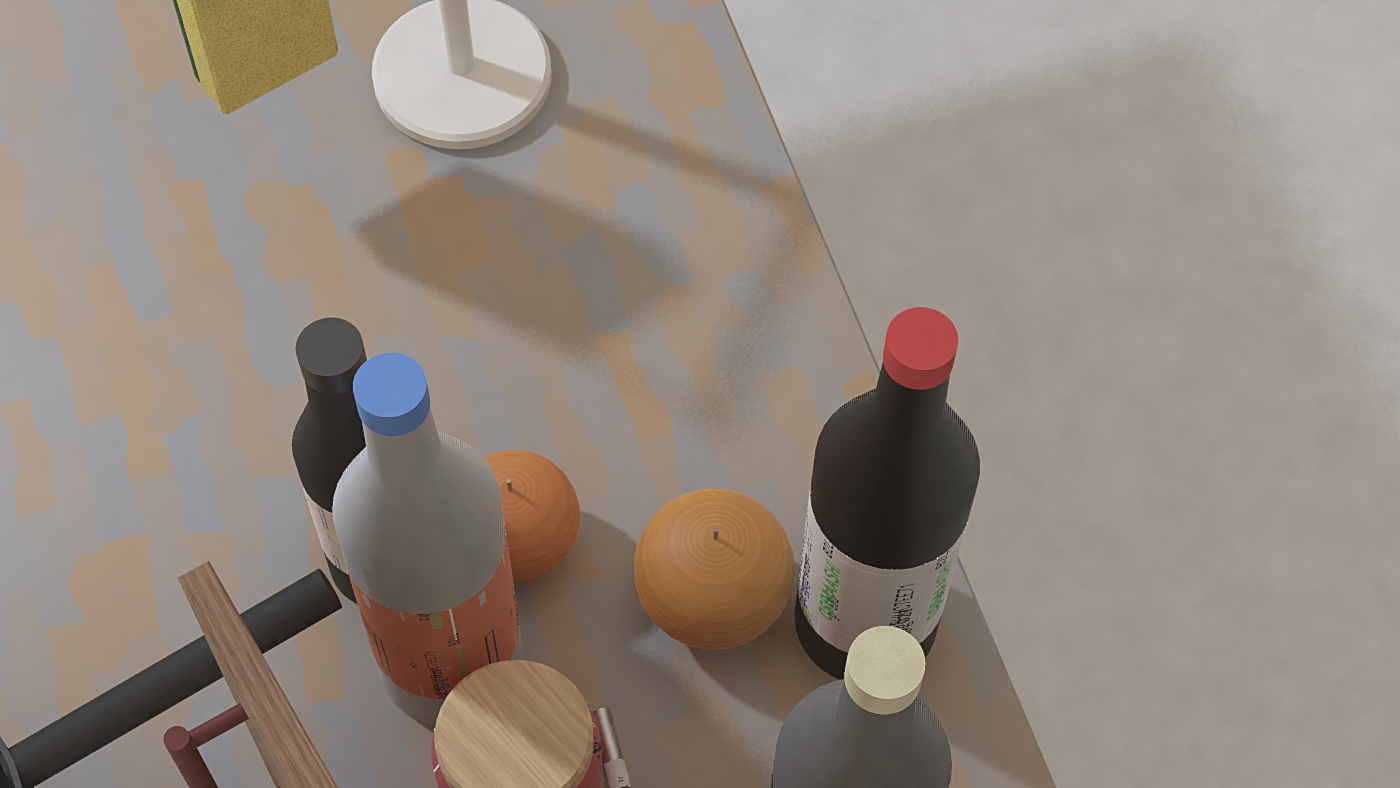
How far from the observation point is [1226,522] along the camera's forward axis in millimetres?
2125

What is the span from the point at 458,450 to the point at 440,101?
15.47 inches

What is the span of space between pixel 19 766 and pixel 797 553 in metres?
0.41

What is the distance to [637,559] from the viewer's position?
1171 millimetres

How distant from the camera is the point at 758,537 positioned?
1154 mm

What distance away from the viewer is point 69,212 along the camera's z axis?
1324mm

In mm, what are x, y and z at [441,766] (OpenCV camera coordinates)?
(-121, 174, 1068)

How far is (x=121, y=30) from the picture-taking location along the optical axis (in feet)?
4.55

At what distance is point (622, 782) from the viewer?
1.16m

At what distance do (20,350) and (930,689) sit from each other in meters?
0.54

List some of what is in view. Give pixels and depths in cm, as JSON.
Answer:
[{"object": "bottle", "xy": [423, 543], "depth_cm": 100.2}]

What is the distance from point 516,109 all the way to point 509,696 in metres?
0.41

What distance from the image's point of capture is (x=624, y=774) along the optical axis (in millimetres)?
1159

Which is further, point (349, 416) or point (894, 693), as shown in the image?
point (349, 416)

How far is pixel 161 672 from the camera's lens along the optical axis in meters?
1.08

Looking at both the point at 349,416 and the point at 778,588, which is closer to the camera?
the point at 349,416

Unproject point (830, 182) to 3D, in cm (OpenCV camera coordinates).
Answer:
(13.1, -21.2, 229.6)

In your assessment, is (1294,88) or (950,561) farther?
(1294,88)
